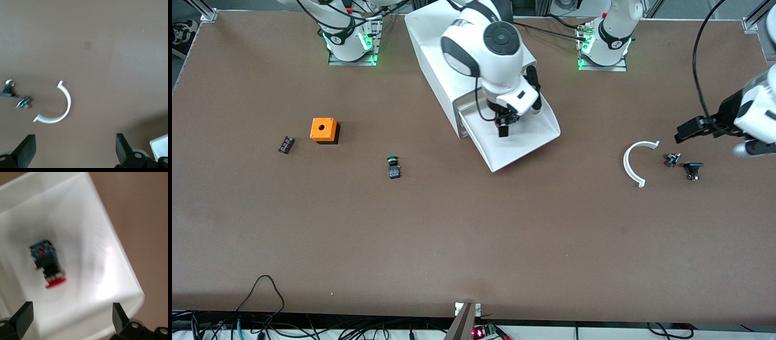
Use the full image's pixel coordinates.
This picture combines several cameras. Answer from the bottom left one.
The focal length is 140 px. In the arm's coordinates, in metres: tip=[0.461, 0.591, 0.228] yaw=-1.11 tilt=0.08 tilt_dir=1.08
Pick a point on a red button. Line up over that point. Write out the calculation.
Red button: pixel (48, 267)
Going straight down, the gripper lands at: (79, 285)
Gap right in the picture ≈ -0.053 m
Gap up in the picture ≈ 0.037 m
Picture right, in the arm's axes = (cos(yaw), sin(yaw)) = (cos(-1.11), sin(-1.11)) = (0.445, -0.896)
Picture up, in the arm's axes = (-sin(yaw), cos(yaw)) = (0.896, 0.445)
Move = gap right × picture right + gap up × picture up = -0.053 × (0.445, -0.896) + 0.037 × (0.896, 0.445) = (0.010, 0.064) m
Target = tip + move = (0.461, 0.591) + (0.010, 0.064) = (0.471, 0.655) m
Distance to move = √(0.010² + 0.064²) = 0.065 m
Lined up before the move (within 0.02 m)? 0.065 ≥ 0.02, so no
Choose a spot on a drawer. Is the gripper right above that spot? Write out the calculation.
Drawer: pixel (110, 242)
Going straight down, the gripper lands at: (79, 285)
Gap right in the picture ≈ 0.058 m
Gap up in the picture ≈ 0.081 m
Picture right, in the arm's axes = (cos(yaw), sin(yaw)) = (cos(-1.11), sin(-1.11)) = (0.445, -0.896)
Picture up, in the arm's axes = (-sin(yaw), cos(yaw)) = (0.896, 0.445)
Move = gap right × picture right + gap up × picture up = 0.058 × (0.445, -0.896) + 0.081 × (0.896, 0.445) = (0.098, -0.016) m
Target = tip + move = (0.461, 0.591) + (0.098, -0.016) = (0.559, 0.575) m
Distance to move = √(0.098² + (-0.016)²) = 0.099 m
Lined up (within 0.02 m)? 0.099 ≥ 0.02, so no
